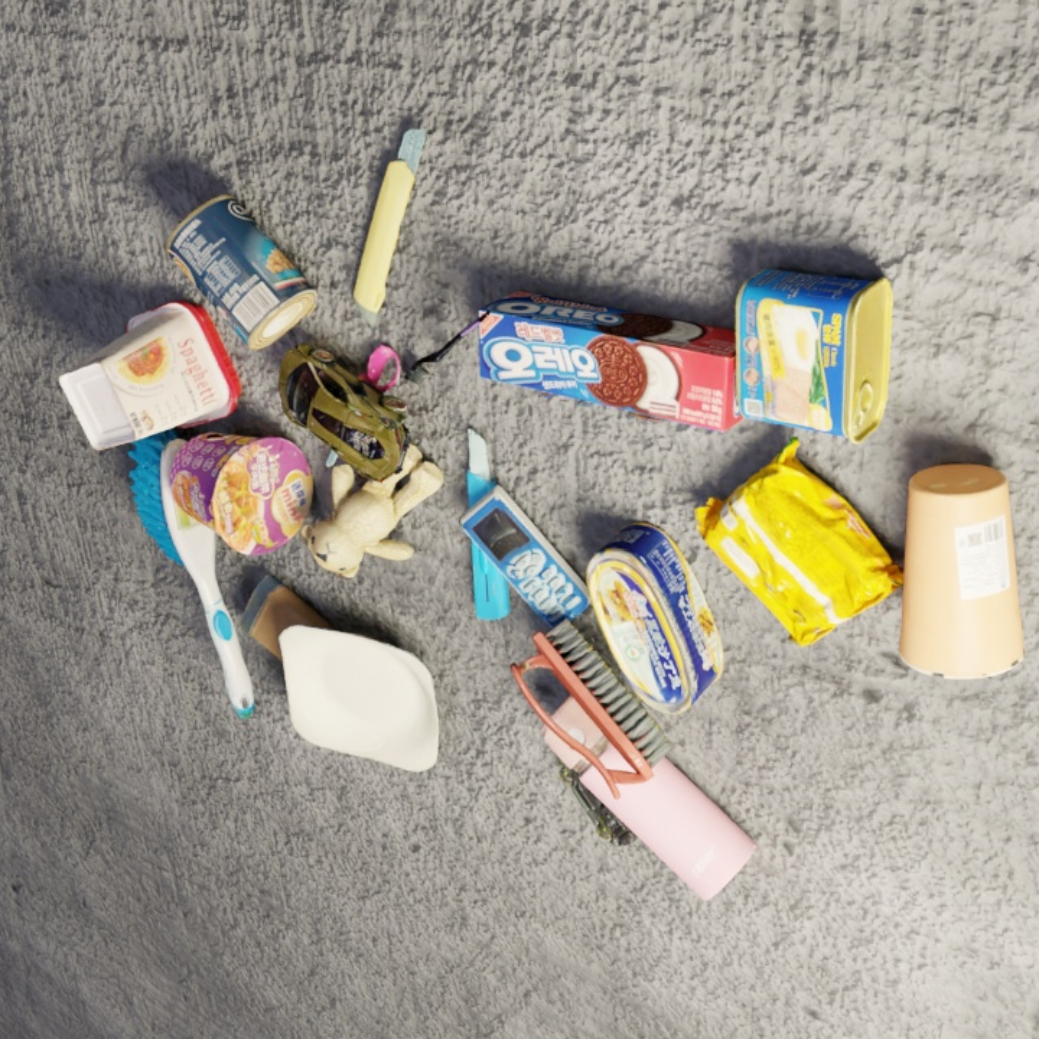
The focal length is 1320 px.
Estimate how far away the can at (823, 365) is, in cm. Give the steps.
Edges: (813, 273), (814, 430)
Real size ≈ 10.1 cm
Apparent size = √((814 - 813)² + (430 - 273)²) = 157 px
Distance from the camera = focal length · real size / apparent size = 1320 · 10.1 / 157 = 84.9 cm
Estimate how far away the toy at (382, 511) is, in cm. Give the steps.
Edges: (409, 446), (351, 578)
Real size ≈ 12.7 cm
Apparent size = √((409 - 351)² + (578 - 446)²) = 144 px
Distance from the camera = focal length · real size / apparent size = 1320 · 12.7 / 144 = 116.4 cm
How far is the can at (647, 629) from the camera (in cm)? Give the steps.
Edges: (614, 538), (696, 700)
Real size ≈ 14.2 cm
Apparent size = √((696 - 614)² + (700 - 538)²) = 182 px
Distance from the camera = focal length · real size / apparent size = 1320 · 14.2 / 182 = 103.0 cm
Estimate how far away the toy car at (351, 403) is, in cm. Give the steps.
Edges: (280, 365), (405, 451)
Real size ≈ 12.8 cm
Apparent size = √((405 - 280)² + (451 - 365)²) = 152 px
Distance from the camera = focal length · real size / apparent size = 1320 · 12.8 / 152 = 111.2 cm
